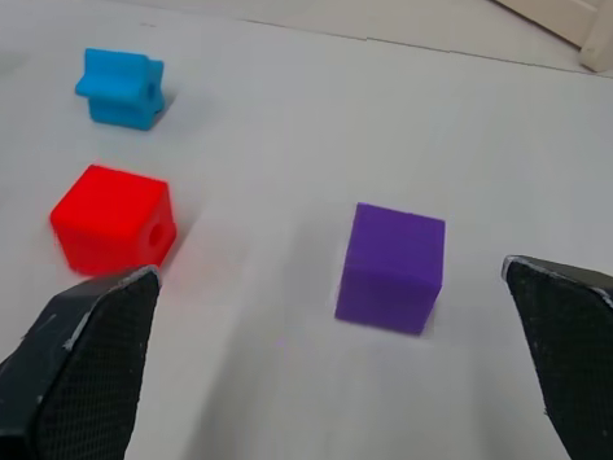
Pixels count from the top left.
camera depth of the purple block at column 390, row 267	14.6 centimeters
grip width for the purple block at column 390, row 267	2.7 centimeters
